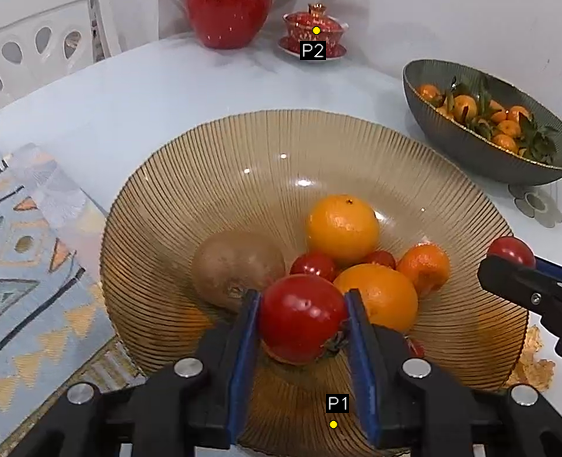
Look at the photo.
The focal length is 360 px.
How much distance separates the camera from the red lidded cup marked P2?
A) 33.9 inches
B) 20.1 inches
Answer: B
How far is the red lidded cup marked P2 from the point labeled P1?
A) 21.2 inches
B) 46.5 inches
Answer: A
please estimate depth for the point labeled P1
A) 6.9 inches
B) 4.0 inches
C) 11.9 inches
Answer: A
